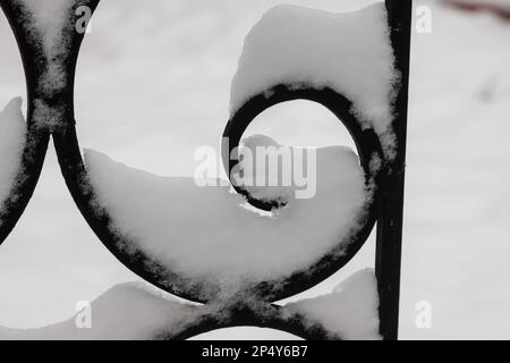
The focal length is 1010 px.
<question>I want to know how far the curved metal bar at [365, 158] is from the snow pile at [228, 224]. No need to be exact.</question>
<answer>79 millimeters</answer>
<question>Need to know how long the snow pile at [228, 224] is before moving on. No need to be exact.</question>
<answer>135 millimeters</answer>
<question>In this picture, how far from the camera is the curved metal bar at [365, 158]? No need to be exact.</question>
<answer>524 millimeters</answer>
